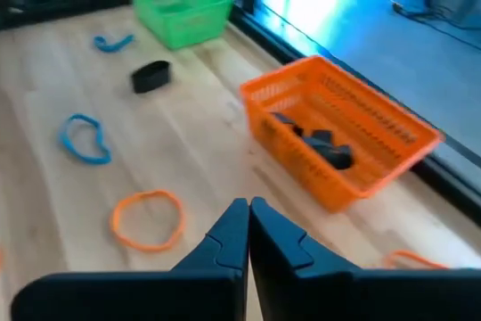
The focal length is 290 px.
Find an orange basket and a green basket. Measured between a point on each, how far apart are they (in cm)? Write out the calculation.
Orange basket: pixel (310, 90), depth ≈ 33.5 cm
Green basket: pixel (185, 22), depth ≈ 38.9 cm
Gap in the image plane ≈ 18.4 cm
Depth gap = 38.9 - 33.5 = 5.4 cm
Total distance = sqrt(gap in the image plane^2 + depth gap^2) = sqrt(18.4^2 + 5.4^2) = 19.2 cm
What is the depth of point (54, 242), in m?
0.23
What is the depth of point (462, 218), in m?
0.26
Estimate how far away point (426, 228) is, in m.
0.25
